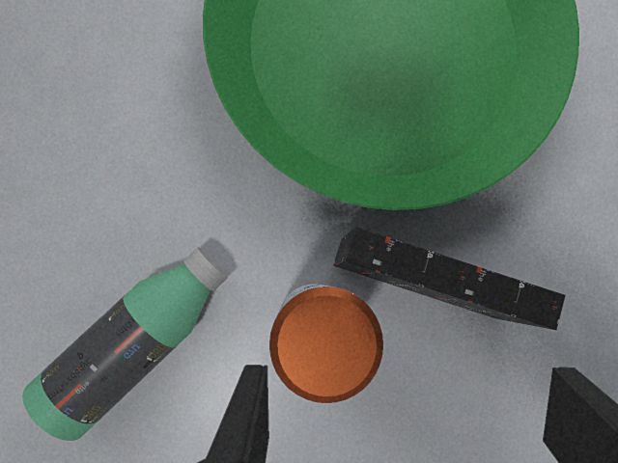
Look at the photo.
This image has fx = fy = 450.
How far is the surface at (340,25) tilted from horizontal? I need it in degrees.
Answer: ~0 deg
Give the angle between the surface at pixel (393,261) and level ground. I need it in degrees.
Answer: ~0 deg
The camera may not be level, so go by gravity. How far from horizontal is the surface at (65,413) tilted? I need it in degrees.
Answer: ~21 deg
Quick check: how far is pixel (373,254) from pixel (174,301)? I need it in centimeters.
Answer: ~13.2 cm
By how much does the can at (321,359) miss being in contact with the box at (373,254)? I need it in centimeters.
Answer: ~1.6 cm
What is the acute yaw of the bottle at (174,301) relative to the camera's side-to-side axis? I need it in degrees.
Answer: ~44 deg
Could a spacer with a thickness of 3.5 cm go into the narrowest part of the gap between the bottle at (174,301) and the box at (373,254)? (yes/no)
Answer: Yes
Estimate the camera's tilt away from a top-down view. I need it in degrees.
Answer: ~6 deg
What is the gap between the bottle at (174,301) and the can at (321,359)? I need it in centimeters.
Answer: ~4.2 cm
